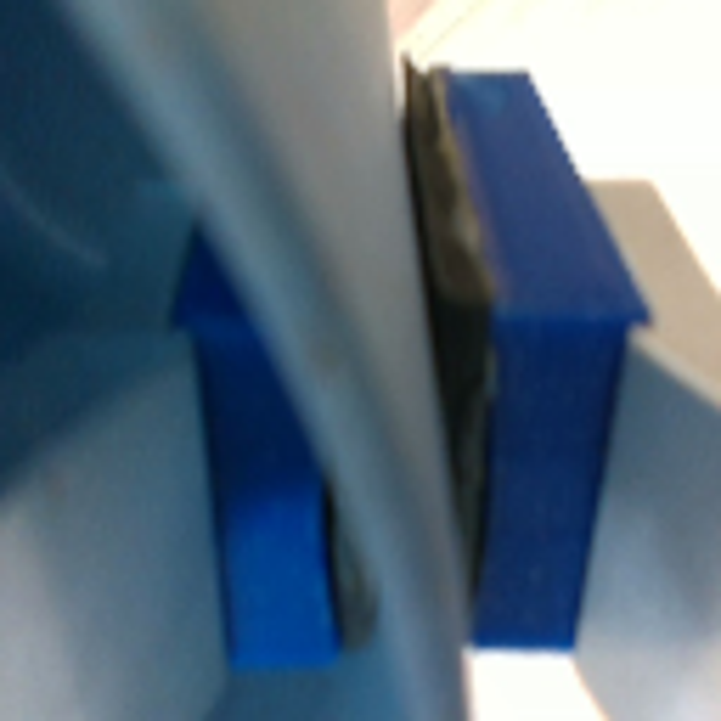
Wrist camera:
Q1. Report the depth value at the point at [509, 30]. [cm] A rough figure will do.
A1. About 19 centimetres.

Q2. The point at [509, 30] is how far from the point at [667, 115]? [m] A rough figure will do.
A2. About 0.05 metres.

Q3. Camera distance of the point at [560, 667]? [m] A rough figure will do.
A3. About 0.26 metres.

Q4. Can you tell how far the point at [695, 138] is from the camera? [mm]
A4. About 197 millimetres.

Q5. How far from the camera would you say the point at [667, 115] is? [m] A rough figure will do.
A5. About 0.20 metres.

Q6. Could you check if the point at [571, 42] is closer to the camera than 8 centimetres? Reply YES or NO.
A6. NO.

